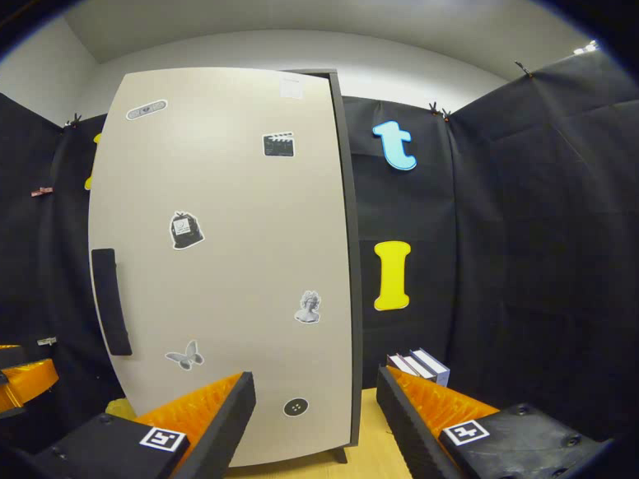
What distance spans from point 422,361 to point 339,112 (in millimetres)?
666

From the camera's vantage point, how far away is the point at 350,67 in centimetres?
111.7

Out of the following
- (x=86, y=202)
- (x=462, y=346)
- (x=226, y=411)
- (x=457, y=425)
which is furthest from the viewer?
(x=462, y=346)

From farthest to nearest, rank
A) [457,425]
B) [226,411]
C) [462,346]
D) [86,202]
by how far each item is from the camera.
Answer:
[462,346] > [86,202] > [226,411] > [457,425]

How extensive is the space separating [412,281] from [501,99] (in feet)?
3.244

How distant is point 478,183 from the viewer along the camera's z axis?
0.986 meters

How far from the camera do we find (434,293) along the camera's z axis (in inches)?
41.90

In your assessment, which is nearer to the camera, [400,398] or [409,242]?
[400,398]

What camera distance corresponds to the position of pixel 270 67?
39.01 inches

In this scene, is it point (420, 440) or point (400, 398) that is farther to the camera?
point (400, 398)

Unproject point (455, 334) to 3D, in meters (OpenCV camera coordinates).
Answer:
(0.634, 0.483, 1.028)

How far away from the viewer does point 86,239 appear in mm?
656

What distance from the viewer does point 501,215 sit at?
0.870 meters

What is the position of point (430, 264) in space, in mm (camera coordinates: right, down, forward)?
(481, 118, 1071)

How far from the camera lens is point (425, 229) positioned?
3.539 feet

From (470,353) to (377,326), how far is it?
465 mm

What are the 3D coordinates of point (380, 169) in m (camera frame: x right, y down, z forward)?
(0.258, -0.341, 1.070)

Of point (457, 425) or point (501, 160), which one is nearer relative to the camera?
point (457, 425)

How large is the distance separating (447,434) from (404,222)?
3.508 feet

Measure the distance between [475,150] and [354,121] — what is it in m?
0.566

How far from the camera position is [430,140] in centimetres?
112.3

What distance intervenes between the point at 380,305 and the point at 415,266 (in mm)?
239

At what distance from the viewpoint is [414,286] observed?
105.7 cm
